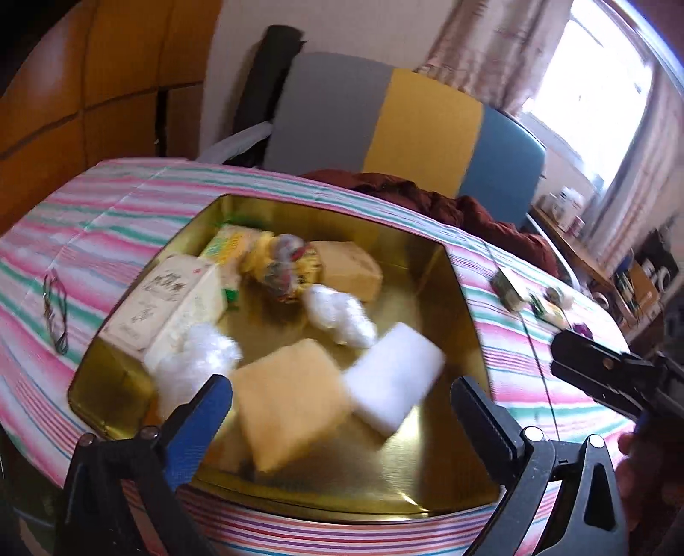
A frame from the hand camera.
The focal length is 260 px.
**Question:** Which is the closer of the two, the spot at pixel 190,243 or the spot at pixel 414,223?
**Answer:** That's the spot at pixel 190,243.

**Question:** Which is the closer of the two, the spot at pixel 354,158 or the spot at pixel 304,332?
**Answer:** That's the spot at pixel 304,332.

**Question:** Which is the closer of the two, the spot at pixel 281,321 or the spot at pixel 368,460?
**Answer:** That's the spot at pixel 368,460.

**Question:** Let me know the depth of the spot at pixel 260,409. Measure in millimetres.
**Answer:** I'd estimate 131 mm.

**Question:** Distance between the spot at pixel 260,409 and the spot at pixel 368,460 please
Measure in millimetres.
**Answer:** roughly 88 mm

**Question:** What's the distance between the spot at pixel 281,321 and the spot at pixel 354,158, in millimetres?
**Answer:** About 835 mm.

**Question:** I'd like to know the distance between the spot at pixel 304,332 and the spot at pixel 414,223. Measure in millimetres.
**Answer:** 309 mm or so.

